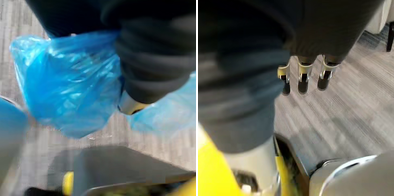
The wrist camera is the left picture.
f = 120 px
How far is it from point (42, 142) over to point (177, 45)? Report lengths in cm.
54.7 cm
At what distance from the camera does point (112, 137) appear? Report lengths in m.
0.599 m
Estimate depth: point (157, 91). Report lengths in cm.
6.7 cm
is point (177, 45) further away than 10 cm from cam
Nope
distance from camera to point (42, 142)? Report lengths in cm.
49.5 cm
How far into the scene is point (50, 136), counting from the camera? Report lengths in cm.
50.8 cm
